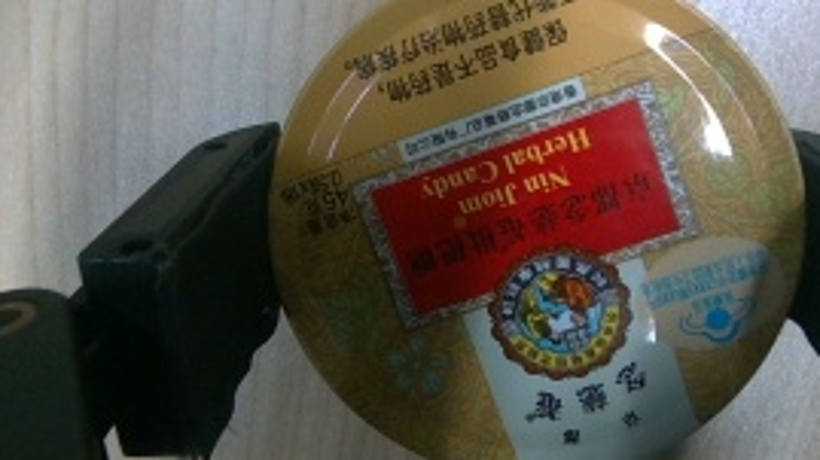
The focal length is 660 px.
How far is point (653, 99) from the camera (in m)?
0.072
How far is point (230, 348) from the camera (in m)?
0.077
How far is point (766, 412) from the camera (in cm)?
11.0
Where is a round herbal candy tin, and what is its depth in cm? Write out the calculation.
Location: (538, 193)
Edge pixels: (272, 219), (803, 219)
Apparent size = 803 - 272 = 531 px
Actual size ~ 6.1 cm
Distance from the camera = focal length * actual size / apparent size = 660 * 6.1 / 531 = 7.6 cm
